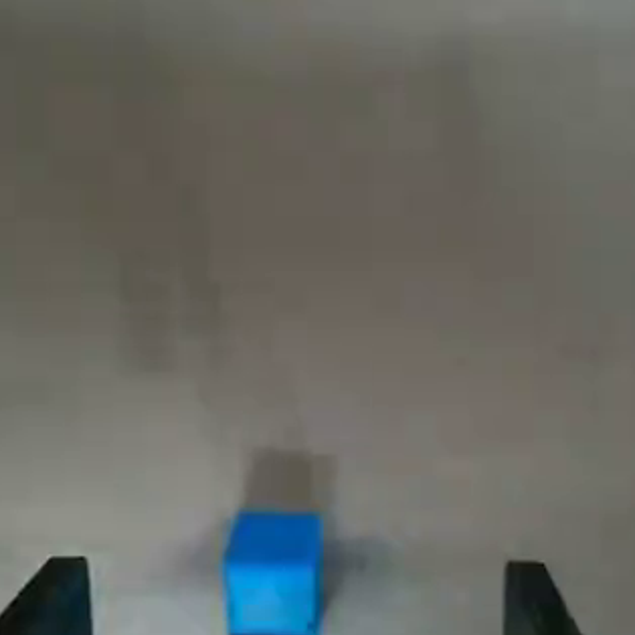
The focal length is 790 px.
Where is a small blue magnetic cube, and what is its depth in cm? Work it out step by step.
Location: (274, 547)
Edge pixels: (225, 574), (320, 574)
Span in pixels = 320 - 225 = 95 px
Actual span ≈ 2.0 cm
Depth = focal length * actual span / span in pixels = 790 * 2.0 / 95 = 16.6 cm
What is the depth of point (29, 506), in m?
0.190
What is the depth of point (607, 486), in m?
0.182
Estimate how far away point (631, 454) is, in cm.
17.9
